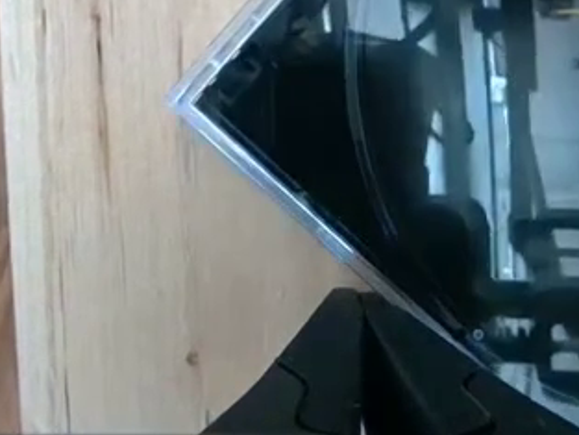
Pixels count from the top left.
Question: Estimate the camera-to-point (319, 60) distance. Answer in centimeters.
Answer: 9.3 cm

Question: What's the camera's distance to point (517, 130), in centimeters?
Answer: 9.3 cm

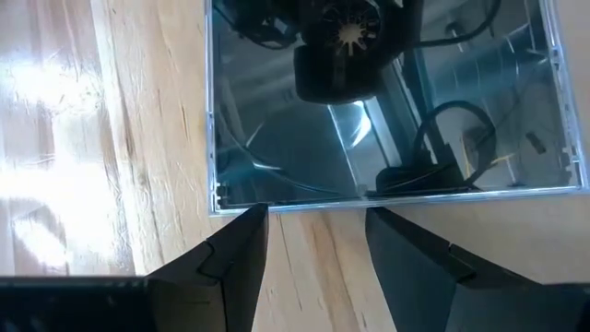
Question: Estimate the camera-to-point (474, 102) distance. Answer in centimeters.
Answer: 9.8 cm

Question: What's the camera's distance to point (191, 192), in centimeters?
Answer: 11.9 cm

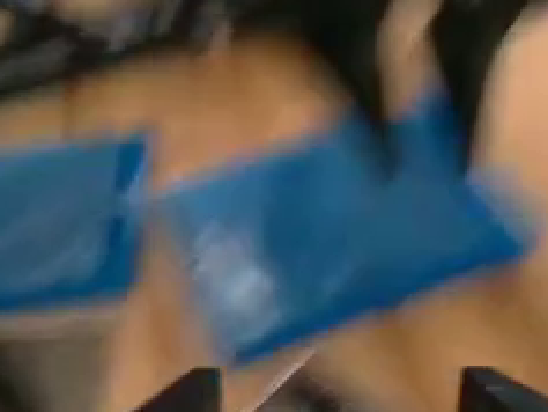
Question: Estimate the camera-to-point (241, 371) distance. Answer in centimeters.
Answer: 33.5 cm

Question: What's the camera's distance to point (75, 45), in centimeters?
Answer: 52.9 cm

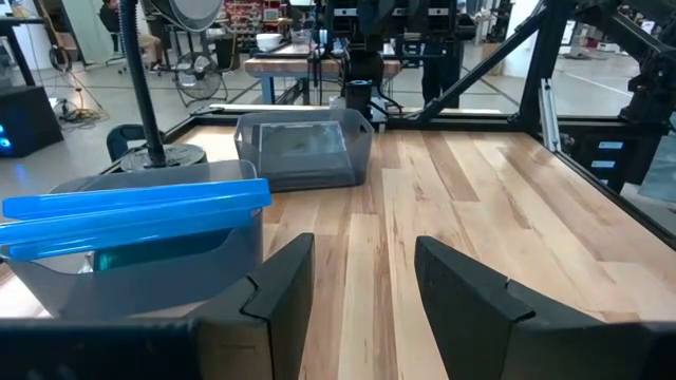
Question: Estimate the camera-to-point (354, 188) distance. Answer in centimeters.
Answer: 51.4 cm

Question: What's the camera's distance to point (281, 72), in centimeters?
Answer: 193.0 cm

